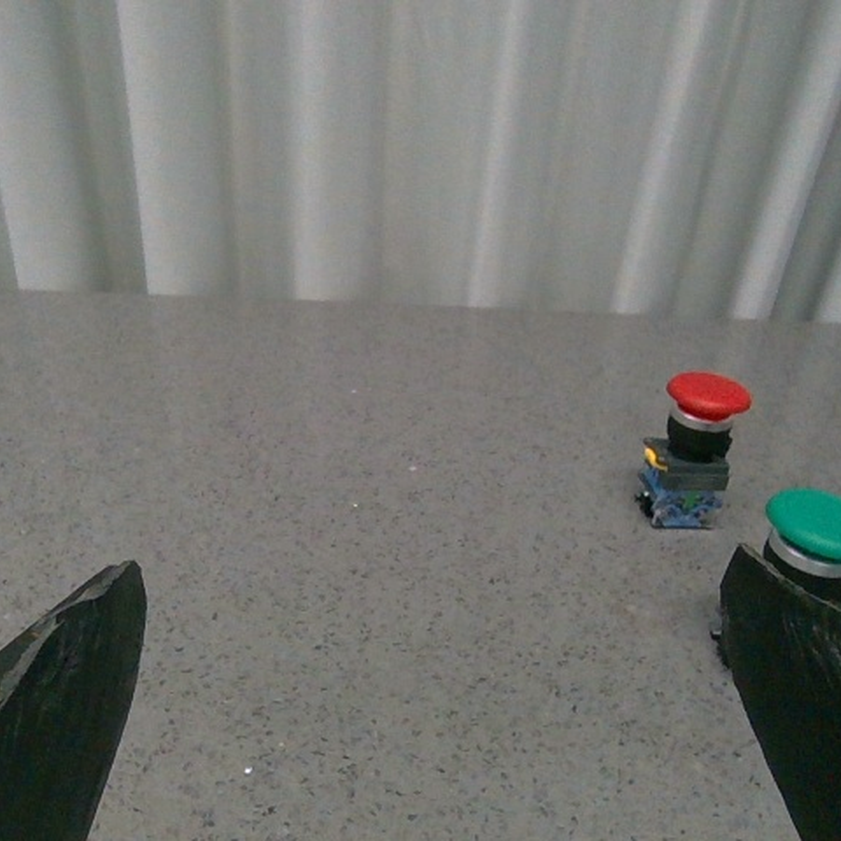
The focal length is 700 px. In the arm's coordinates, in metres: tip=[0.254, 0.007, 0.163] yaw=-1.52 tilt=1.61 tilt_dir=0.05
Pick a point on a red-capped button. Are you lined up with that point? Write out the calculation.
Red-capped button: pixel (705, 395)
Where the gripper would land if lowered straight down: below the picture
Error right in the picture ≈ 0.162 m
Error up in the picture ≈ 0.223 m
Picture right, in the arm's axes = (cos(yaw), sin(yaw)) = (cos(-1.52), sin(-1.52)) = (0.051, -0.999)
Picture up, in the arm's axes = (-sin(yaw), cos(yaw)) = (0.999, 0.051)
Move = error right × picture right + error up × picture up = 0.162 × (0.051, -0.999) + 0.223 × (0.999, 0.051) = (0.231, -0.150) m
Target = tip + move = (0.254, 0.007) + (0.231, -0.150) = (0.485, -0.143) m
Distance to move = √(0.231² + (-0.150)²) = 0.275 m
Lined up (within 0.02 m)? 0.275 ≥ 0.02, so no
